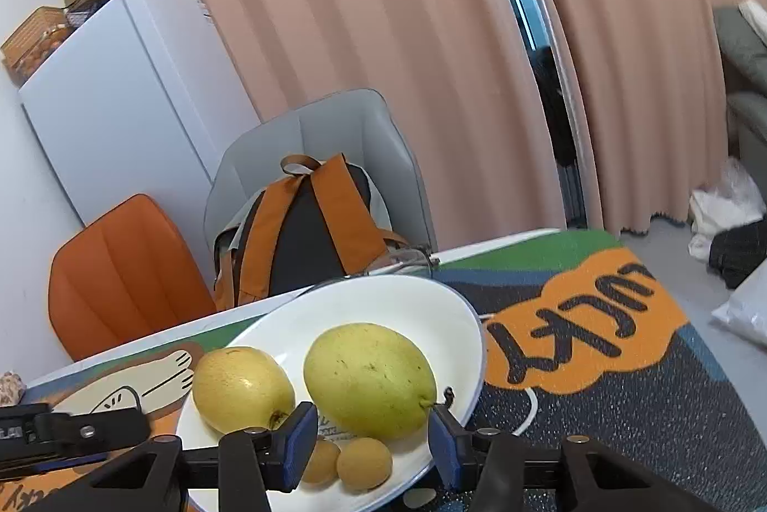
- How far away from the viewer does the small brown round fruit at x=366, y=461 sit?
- around 19.5 cm
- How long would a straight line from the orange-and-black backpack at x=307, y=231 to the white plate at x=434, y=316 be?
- around 43.3 cm
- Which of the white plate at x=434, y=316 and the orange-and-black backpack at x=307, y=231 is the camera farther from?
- the orange-and-black backpack
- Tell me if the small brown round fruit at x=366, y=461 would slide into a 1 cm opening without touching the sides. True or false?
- false
